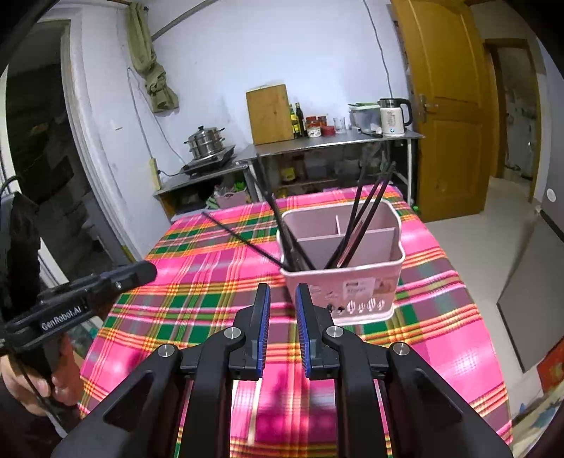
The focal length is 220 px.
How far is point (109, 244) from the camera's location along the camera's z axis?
1660 mm

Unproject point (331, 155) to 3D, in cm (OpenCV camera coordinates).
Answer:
(38.2, -60.9, 152.4)

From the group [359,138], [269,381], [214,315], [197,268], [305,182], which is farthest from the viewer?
[305,182]

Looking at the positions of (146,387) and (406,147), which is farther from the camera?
(406,147)

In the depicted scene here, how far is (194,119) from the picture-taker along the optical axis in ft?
4.933

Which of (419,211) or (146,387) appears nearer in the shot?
(146,387)

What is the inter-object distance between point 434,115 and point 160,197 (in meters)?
2.006

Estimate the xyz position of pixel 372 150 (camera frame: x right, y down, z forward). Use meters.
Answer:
(0.669, -0.632, 1.395)

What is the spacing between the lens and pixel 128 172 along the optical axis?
1.112 metres

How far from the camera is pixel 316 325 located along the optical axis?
0.282 feet

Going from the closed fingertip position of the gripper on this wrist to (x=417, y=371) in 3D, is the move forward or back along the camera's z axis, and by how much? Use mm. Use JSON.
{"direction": "back", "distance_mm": 76}

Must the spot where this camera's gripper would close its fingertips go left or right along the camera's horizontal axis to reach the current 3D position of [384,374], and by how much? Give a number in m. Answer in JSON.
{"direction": "right", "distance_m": 0.038}

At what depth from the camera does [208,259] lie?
1.620 feet

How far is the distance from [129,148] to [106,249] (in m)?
1.263

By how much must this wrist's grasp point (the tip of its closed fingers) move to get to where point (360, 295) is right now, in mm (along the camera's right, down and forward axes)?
(98, 37, 122)

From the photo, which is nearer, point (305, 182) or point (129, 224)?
point (129, 224)

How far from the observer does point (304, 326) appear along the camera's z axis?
0.087 m

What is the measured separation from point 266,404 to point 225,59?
6.275ft

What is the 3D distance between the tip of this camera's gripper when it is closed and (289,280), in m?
0.121

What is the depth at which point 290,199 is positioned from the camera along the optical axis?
67.1 centimetres

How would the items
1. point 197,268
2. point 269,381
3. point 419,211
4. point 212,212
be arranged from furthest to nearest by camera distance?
point 419,211 > point 212,212 > point 197,268 > point 269,381

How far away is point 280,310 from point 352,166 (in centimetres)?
143.1

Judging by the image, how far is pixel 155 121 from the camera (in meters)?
1.328

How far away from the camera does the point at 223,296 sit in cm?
38.7

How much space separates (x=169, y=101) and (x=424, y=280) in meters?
1.943

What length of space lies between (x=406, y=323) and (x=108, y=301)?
340mm

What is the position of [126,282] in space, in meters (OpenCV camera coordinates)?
(-0.121, 0.036, 0.136)
